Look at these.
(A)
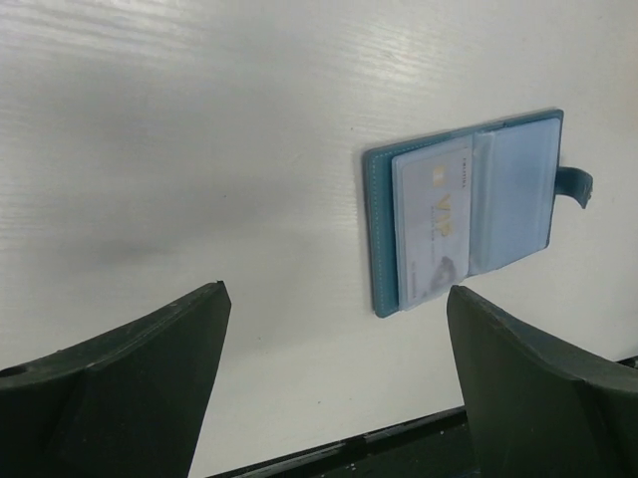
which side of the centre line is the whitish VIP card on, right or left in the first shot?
right
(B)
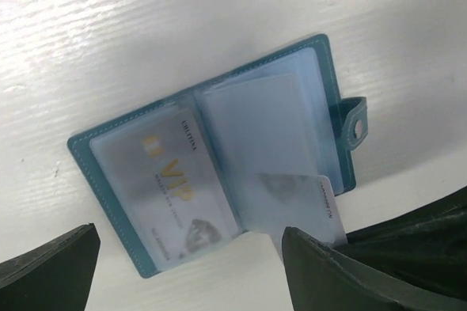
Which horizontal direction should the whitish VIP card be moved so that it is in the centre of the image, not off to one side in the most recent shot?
right
